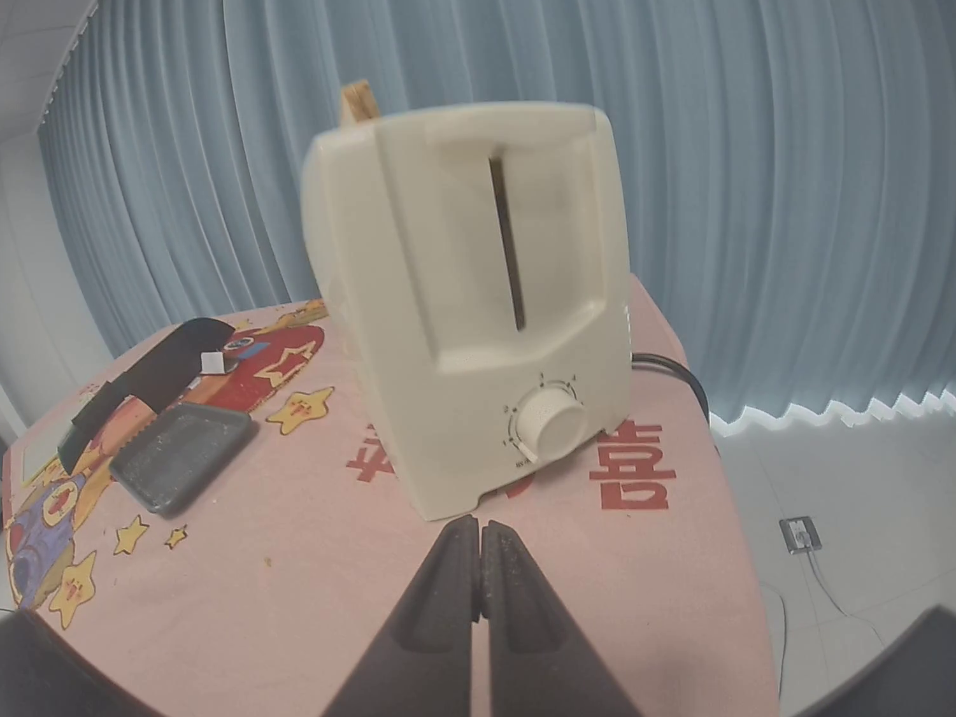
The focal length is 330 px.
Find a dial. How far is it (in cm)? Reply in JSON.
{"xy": [547, 423], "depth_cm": 12.9}
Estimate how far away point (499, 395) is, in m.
0.129
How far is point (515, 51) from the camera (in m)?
0.653
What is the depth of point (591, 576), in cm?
11.2
